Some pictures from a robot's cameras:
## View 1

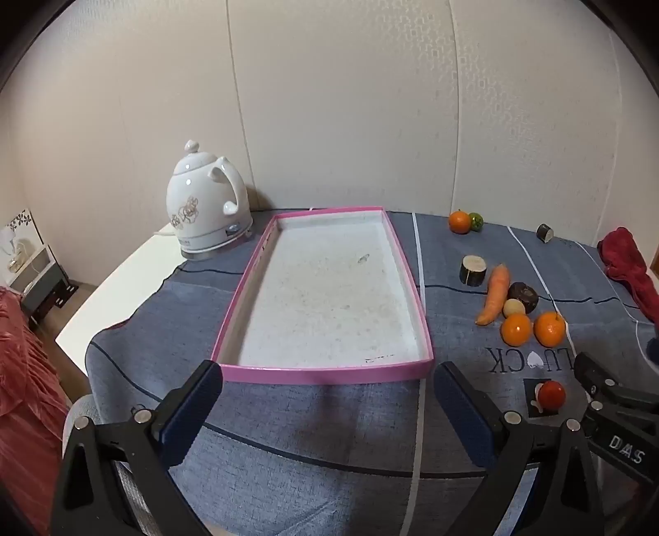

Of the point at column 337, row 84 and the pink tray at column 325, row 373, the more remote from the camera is the point at column 337, row 84.
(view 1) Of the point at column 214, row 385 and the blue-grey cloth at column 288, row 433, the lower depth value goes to the point at column 214, row 385.
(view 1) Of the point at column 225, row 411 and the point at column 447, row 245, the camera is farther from the point at column 447, row 245.
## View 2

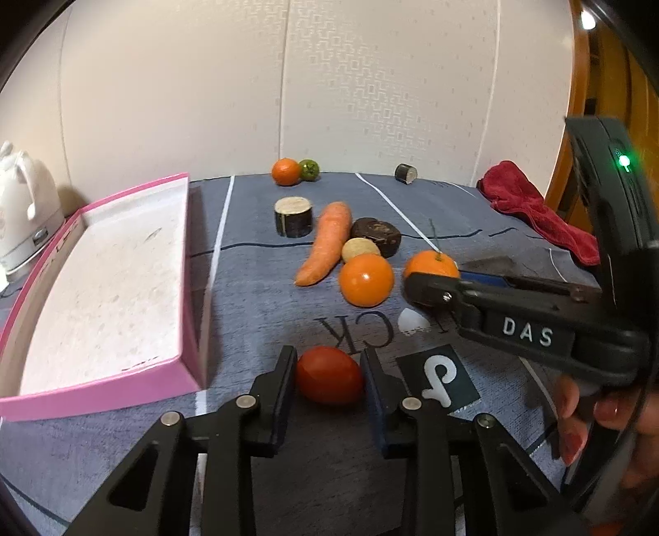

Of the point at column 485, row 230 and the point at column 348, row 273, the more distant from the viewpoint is the point at column 485, row 230.
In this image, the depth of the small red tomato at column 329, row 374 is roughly 99mm.
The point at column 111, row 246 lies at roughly 193mm from the camera.
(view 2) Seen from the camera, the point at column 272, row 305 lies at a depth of 156mm.
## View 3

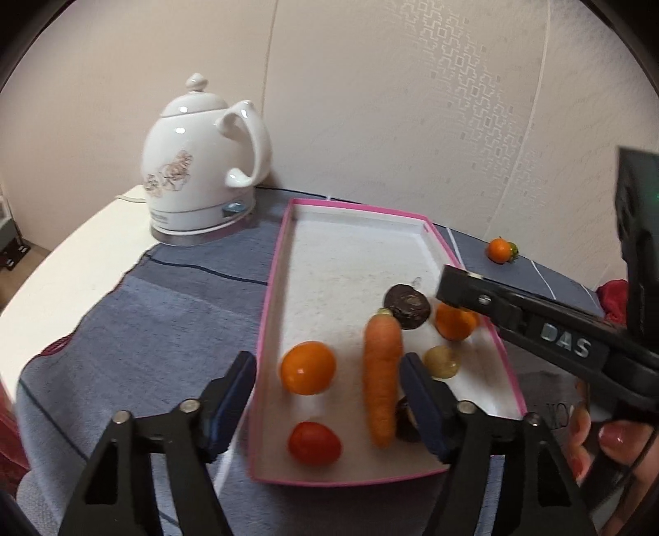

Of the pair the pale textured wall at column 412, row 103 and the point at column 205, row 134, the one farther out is the pale textured wall at column 412, row 103.
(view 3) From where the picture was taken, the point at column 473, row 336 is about 206mm away.
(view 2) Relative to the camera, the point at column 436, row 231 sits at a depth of 254mm.
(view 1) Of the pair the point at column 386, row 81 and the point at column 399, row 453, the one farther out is the point at column 386, row 81.
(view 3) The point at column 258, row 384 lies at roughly 135mm from the camera.
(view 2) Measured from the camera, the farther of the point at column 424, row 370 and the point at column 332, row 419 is the point at column 424, row 370.
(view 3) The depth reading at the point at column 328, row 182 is 364mm.
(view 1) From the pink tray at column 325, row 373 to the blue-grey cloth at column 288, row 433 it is 57mm.
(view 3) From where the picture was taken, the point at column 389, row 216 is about 319mm away.
